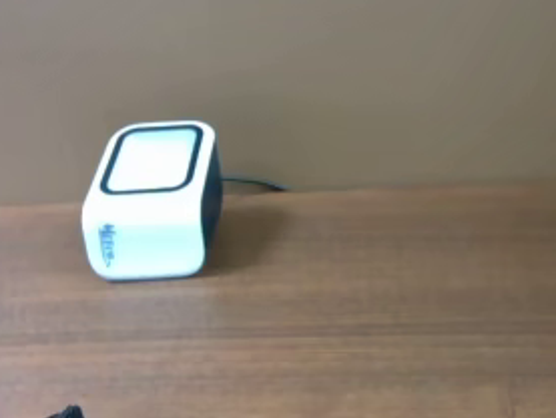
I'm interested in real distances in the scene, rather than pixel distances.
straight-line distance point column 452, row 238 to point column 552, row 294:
4.3 inches
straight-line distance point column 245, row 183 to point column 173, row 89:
4.3 inches
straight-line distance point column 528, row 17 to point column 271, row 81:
9.4 inches
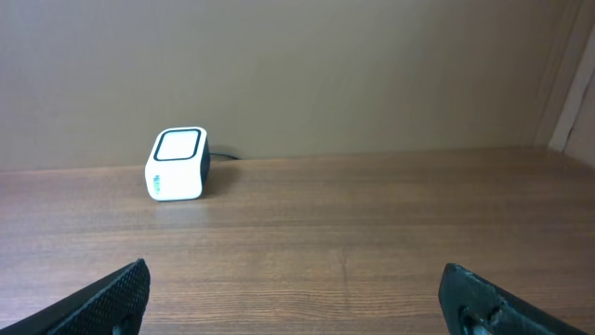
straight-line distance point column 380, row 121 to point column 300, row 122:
6.5 inches
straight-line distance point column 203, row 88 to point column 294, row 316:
17.7 inches
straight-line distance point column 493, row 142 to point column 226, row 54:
23.1 inches
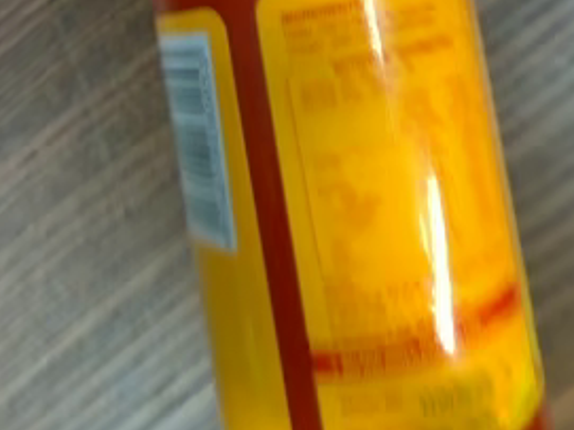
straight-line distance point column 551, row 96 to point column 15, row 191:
4.3 inches
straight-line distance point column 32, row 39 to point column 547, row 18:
3.9 inches
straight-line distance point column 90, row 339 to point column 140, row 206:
1.3 inches
